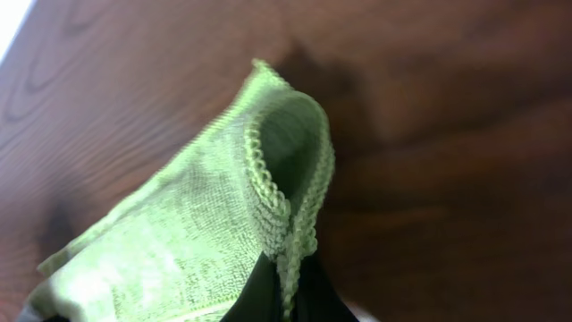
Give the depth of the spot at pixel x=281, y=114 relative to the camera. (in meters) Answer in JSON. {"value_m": 0.112}
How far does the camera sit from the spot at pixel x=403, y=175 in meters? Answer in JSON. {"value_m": 0.095}
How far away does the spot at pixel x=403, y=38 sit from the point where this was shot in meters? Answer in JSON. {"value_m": 0.098}
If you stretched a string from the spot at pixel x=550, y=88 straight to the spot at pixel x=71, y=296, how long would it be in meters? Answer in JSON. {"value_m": 0.290}
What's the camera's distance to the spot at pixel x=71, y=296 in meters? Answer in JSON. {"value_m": 0.212}
